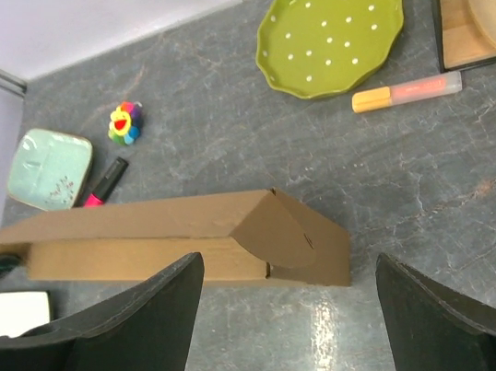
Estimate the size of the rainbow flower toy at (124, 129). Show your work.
Physical size ≈ 6.8 cm
Opposite edges: (123, 145), (128, 103)
Size in pixels = √((128 - 123)² + (145 - 103)²) = 42 px
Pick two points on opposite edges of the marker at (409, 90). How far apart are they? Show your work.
Physical size ≈ 11.6 cm
Opposite edges: (352, 103), (461, 80)
Size in pixels = √((461 - 352)² + (103 - 80)²) = 111 px
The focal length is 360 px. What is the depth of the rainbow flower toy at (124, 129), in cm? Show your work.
Distance = focal length × physical size / size in pixels = 360 × 6.8 / 42 = 58.3 cm
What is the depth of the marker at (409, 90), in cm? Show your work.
Distance = focal length × physical size / size in pixels = 360 × 11.6 / 111 = 37.6 cm
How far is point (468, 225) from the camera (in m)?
0.35
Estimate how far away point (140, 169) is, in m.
0.56
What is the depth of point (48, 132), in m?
0.64
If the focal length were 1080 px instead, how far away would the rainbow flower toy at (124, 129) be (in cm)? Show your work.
Distance = focal length × physical size / size in pixels = 1080 × 6.8 / 42 = 174.9 cm
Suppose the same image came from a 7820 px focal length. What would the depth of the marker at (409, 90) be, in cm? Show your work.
Distance = focal length × physical size / size in pixels = 7820 × 11.6 / 111 = 817.2 cm
